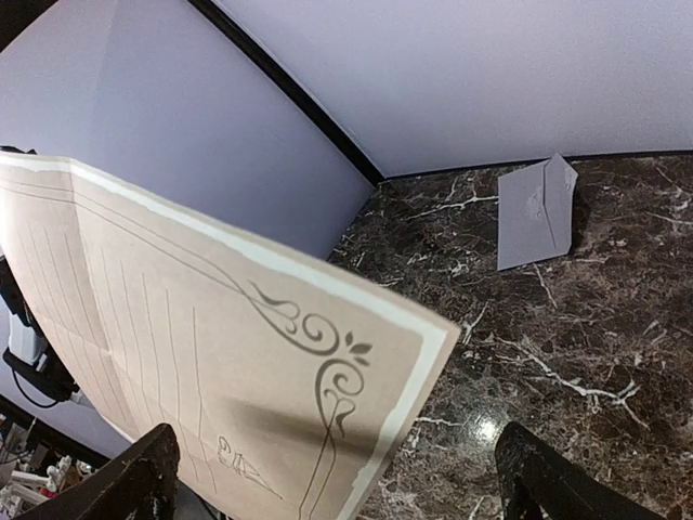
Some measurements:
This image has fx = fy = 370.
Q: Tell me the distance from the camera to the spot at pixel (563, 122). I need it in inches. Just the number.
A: 20
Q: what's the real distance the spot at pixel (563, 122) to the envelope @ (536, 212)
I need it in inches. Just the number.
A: 7
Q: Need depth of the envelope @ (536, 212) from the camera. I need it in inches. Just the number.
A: 20
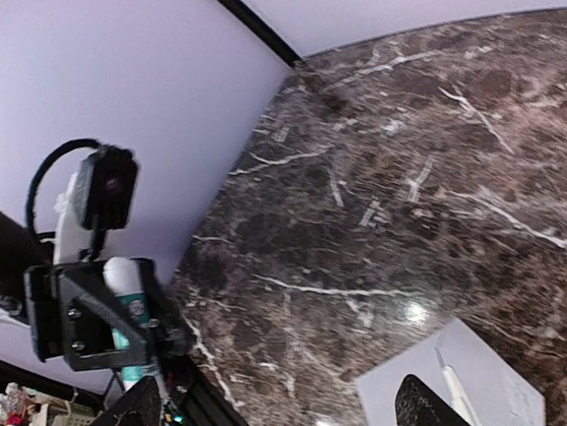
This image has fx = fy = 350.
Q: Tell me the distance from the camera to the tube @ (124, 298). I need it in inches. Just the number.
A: 7
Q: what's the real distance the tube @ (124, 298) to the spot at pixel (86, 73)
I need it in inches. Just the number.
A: 24
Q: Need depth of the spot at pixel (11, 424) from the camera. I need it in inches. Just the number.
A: 33
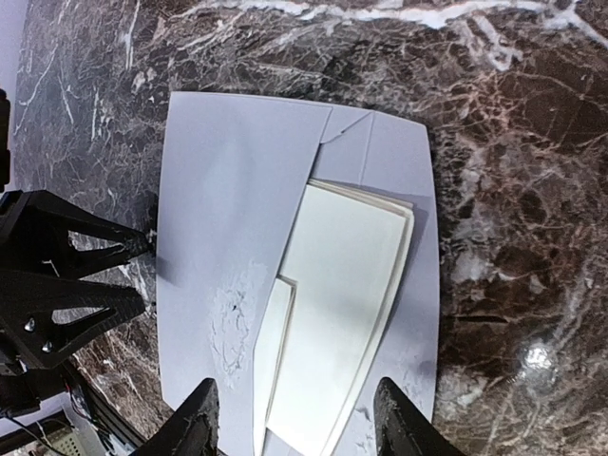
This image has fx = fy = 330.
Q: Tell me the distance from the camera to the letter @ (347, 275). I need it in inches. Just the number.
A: 5
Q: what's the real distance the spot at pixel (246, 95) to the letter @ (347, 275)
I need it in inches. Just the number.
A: 3
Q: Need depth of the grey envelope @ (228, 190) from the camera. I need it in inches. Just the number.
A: 6
